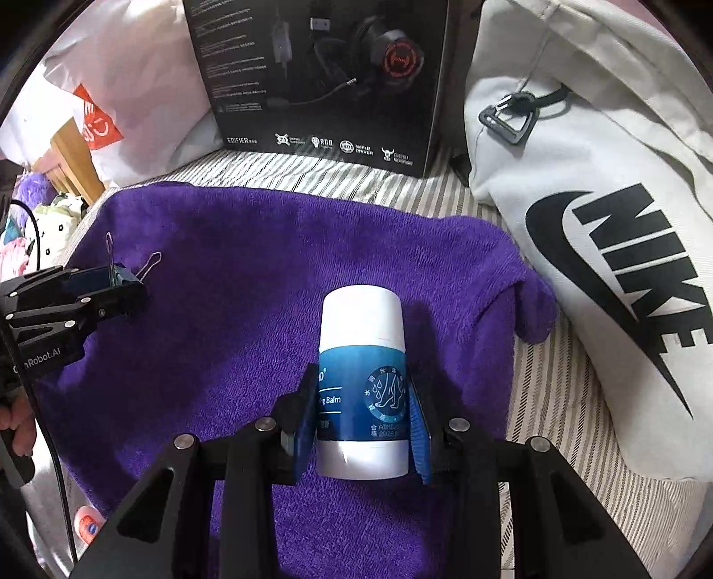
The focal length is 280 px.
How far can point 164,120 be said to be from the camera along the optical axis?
0.168 meters

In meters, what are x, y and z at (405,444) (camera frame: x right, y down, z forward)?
(0.016, 0.050, 0.088)

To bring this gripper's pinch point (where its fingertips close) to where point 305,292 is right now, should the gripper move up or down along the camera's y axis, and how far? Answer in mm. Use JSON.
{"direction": "up", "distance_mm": 42}

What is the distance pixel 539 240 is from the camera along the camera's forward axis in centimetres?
12.7

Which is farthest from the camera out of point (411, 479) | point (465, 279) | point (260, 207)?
point (260, 207)

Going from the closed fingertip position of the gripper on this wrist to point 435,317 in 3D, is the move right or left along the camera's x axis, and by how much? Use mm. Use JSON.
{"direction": "right", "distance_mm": 36}

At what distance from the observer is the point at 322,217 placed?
0.140 metres

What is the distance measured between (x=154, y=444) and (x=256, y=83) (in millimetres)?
267

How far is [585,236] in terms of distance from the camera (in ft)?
0.322

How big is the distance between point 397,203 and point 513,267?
109mm

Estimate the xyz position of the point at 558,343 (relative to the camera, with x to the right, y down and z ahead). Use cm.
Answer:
(12.2, 2.5, 13.7)

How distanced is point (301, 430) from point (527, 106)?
0.193 metres

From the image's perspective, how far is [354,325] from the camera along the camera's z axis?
0.333 ft

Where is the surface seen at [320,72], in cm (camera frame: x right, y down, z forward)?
(-3.0, -16.5, 14.2)

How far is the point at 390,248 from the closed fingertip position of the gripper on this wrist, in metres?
0.067

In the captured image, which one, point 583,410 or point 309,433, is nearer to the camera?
point 309,433

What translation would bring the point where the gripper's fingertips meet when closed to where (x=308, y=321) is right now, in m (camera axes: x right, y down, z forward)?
(-0.029, -0.027, 0.011)

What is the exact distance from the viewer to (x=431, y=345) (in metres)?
0.131

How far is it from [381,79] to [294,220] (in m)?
0.115

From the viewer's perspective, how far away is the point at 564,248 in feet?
0.370

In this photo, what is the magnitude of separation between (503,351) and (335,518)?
105 millimetres

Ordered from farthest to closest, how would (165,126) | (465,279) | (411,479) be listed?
1. (165,126)
2. (465,279)
3. (411,479)

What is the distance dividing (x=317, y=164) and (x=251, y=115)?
81 mm

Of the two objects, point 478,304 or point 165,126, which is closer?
point 478,304

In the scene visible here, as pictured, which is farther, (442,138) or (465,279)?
(442,138)

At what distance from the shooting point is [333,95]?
0.158m

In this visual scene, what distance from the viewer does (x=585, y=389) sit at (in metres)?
0.122
